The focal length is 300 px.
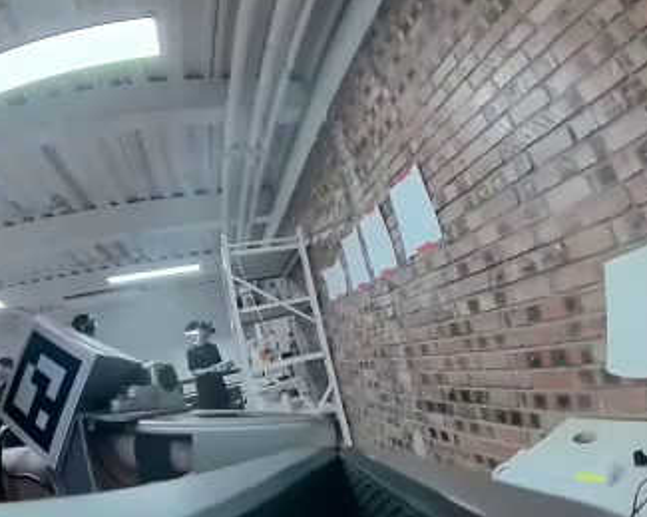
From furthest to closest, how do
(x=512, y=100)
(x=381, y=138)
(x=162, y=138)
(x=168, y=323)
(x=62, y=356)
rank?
1. (x=168, y=323)
2. (x=162, y=138)
3. (x=381, y=138)
4. (x=512, y=100)
5. (x=62, y=356)

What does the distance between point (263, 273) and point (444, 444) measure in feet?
7.055

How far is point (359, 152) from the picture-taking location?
140.9cm

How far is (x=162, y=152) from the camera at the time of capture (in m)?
2.426

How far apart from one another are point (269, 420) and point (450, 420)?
1094mm

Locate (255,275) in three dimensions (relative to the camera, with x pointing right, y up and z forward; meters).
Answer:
(-0.625, -0.150, 2.747)

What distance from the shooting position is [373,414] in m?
1.552

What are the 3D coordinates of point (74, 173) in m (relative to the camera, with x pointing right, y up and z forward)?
(-2.196, 0.794, 2.252)

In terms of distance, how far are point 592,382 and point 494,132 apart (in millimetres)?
676

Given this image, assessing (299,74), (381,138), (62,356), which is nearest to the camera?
(62,356)

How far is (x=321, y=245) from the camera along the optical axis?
1997mm

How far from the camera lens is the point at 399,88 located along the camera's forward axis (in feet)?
3.516

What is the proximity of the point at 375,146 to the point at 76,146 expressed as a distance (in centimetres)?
232.5

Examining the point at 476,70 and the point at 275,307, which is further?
the point at 275,307

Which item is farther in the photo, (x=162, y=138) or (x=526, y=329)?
(x=162, y=138)

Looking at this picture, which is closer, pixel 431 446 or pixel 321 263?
pixel 431 446

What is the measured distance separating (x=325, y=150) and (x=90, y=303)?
152.79 inches

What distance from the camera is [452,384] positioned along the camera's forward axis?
3.131 ft

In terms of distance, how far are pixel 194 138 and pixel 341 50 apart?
4.968 feet

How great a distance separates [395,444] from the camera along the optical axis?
4.425ft

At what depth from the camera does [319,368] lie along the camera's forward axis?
2.283 meters

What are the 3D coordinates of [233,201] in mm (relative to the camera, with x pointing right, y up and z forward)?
(-852, 547, 2831)

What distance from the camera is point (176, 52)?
5.321 ft
